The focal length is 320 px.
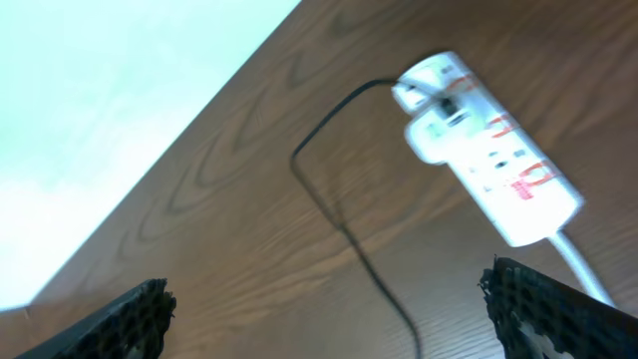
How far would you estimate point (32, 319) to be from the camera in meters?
0.894

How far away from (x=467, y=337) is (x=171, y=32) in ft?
1.618

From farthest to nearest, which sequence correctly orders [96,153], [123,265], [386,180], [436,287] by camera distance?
[123,265]
[96,153]
[386,180]
[436,287]

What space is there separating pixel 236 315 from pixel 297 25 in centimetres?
43.8

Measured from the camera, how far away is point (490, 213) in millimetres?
301

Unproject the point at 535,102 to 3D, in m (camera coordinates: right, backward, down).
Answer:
(0.209, -0.305, -0.072)

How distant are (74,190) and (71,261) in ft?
1.023

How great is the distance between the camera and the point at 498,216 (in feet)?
0.972

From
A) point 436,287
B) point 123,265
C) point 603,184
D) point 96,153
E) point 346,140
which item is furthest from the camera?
point 123,265

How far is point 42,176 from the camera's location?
523 millimetres

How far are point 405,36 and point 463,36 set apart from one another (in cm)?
6.4

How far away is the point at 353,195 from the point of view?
15.72 inches

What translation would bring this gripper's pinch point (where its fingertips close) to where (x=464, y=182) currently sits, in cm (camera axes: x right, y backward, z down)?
(15.3, -23.8, -3.0)

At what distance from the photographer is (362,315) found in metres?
0.385

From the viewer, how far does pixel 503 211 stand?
0.963ft

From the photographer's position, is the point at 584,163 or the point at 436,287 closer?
the point at 584,163

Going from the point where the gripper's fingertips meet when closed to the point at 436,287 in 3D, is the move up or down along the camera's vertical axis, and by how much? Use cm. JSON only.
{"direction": "down", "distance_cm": 8.2}

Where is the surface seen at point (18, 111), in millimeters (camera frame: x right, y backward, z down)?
(-380, -409, -85)

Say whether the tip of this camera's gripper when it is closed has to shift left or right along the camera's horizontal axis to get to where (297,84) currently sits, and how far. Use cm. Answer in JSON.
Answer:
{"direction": "left", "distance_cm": 2.6}

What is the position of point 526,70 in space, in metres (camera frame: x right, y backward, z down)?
(0.204, -0.310, -0.104)

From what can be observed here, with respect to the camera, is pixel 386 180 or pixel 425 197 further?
pixel 386 180

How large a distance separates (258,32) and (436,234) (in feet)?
1.218

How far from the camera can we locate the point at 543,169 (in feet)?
0.924

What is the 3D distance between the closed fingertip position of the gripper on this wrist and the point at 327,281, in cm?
33.3

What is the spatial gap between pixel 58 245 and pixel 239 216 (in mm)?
528

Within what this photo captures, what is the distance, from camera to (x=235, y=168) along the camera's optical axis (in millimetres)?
508

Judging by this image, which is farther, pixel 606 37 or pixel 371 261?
pixel 371 261
